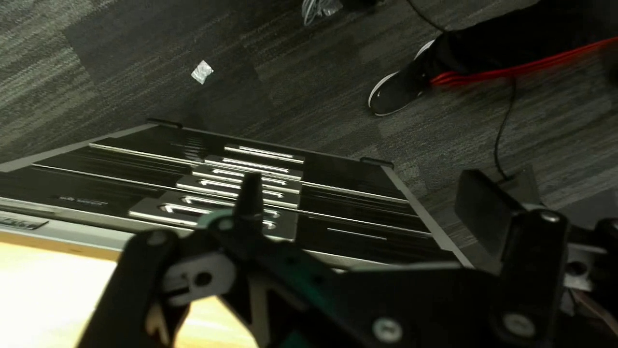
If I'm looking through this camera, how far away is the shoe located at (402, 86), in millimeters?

About 1184 mm.

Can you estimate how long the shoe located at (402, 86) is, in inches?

About 7.4 in.

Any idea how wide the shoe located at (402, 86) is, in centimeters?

About 12.0 cm.

